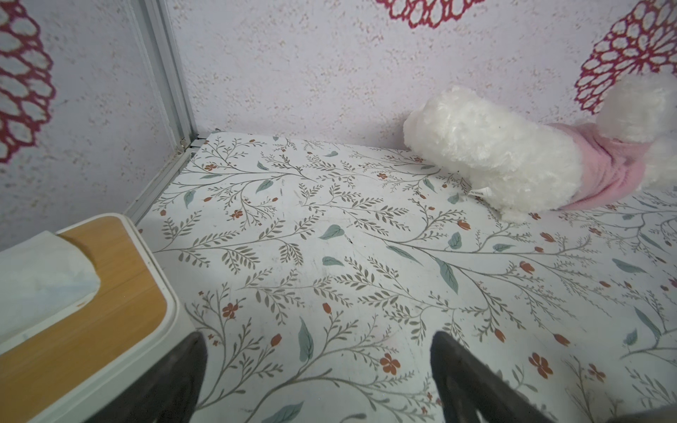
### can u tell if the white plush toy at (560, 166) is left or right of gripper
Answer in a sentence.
Relative to the end effector, the white plush toy at (560, 166) falls on the right.

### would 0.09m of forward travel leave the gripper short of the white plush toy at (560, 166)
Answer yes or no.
yes

